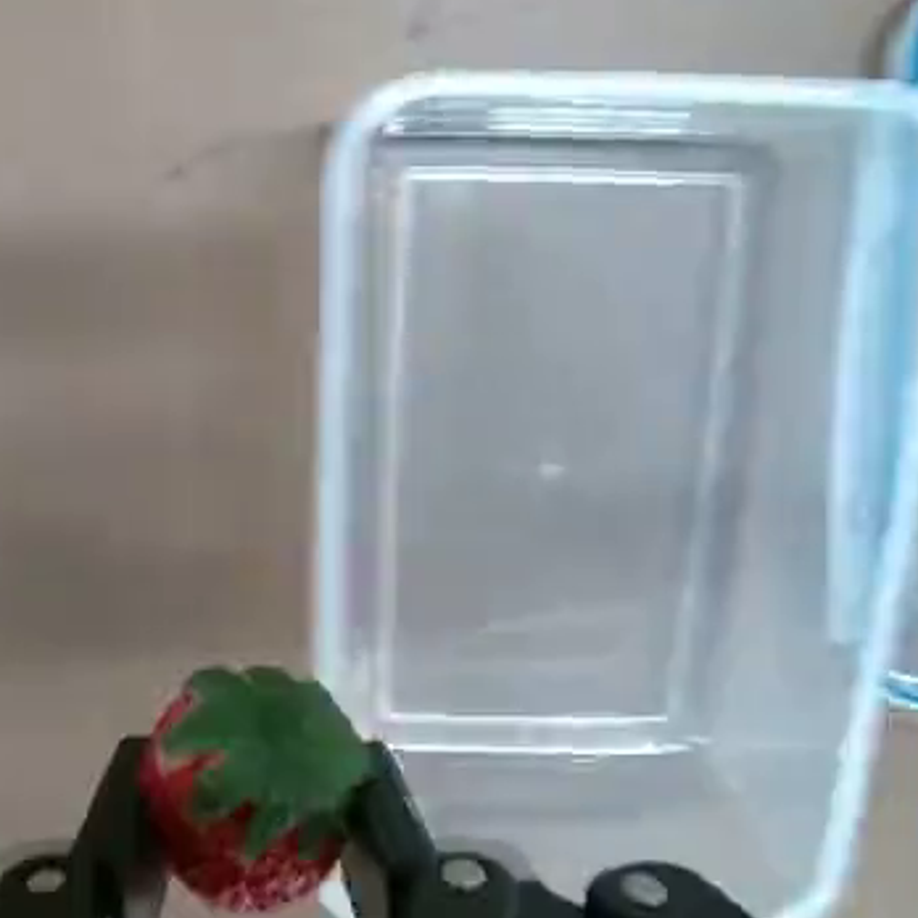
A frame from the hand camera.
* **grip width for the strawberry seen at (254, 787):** 2.8 cm
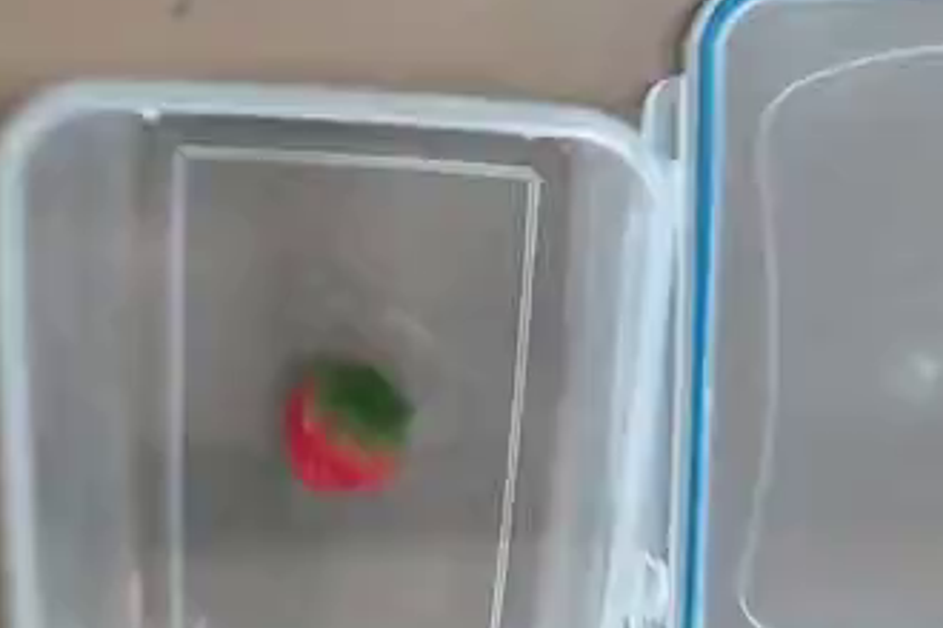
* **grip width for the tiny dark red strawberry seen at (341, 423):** 3.3 cm
